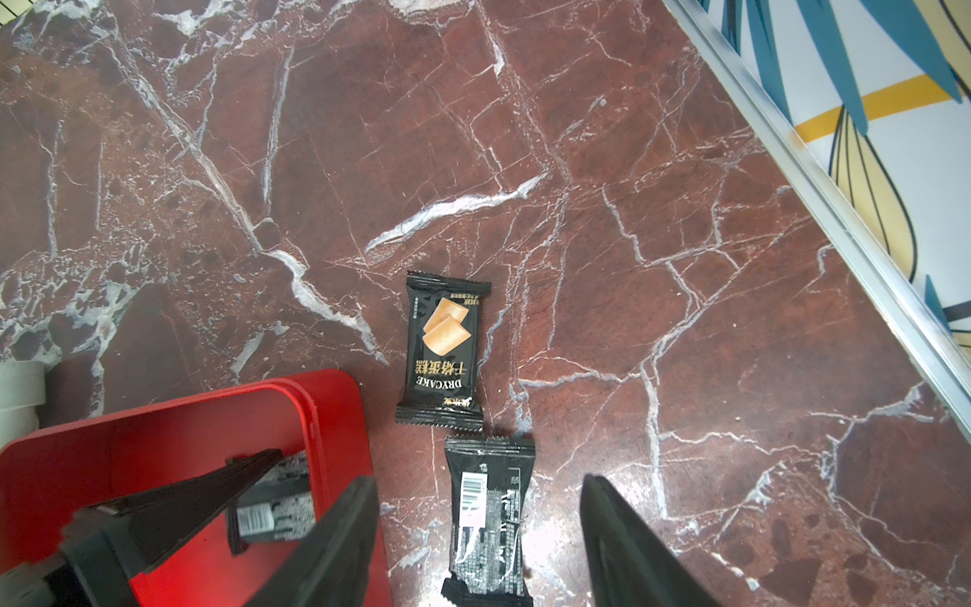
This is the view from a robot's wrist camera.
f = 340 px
claw tip to the black packet seen at column 440, row 376 distance: 115 mm
